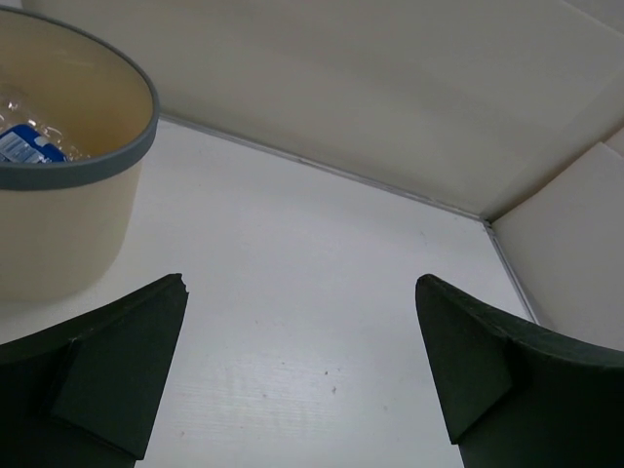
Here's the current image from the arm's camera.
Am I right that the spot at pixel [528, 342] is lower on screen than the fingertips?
yes
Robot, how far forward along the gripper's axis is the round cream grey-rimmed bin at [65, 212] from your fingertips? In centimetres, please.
about 15.1 centimetres
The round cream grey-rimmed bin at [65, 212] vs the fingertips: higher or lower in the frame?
higher
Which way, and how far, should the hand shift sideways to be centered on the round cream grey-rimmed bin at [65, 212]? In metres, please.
0.216 metres left
